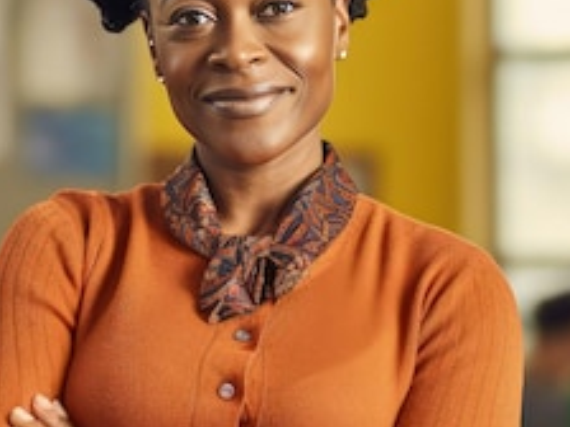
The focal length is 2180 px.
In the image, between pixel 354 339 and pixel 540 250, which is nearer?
pixel 354 339

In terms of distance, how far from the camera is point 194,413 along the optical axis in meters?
1.66

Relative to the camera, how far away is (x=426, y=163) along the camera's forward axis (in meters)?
8.71

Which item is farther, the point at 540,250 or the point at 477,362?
the point at 540,250

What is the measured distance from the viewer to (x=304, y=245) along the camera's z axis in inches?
67.6

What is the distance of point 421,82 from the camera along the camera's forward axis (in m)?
8.70

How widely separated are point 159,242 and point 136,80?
7.04 meters

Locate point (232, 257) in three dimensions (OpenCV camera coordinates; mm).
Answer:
(-41, 35, 1713)

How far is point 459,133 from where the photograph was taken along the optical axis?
8684 mm

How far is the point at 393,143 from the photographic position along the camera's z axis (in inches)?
343

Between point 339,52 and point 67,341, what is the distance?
322mm

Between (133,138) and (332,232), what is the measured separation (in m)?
7.04

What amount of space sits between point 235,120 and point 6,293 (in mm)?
247

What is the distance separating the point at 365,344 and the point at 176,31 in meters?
0.28

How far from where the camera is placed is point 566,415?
274 inches

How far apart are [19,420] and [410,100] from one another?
23.1 ft

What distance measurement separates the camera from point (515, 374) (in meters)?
1.75

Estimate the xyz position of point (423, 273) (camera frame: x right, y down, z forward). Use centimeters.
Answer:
(11, 5, 173)

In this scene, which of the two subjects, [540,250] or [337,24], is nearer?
[337,24]

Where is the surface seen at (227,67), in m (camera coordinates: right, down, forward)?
(-0.04, -0.11, 1.66)

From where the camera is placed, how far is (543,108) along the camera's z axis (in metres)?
8.71
